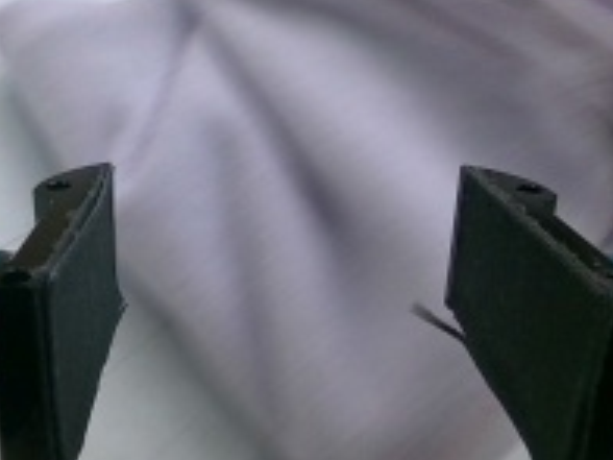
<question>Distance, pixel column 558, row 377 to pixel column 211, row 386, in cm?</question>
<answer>11.2 cm</answer>
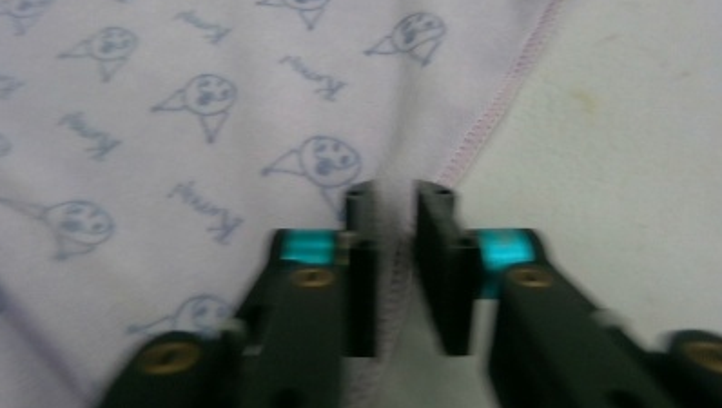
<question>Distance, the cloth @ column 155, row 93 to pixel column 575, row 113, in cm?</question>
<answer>14.6 cm</answer>
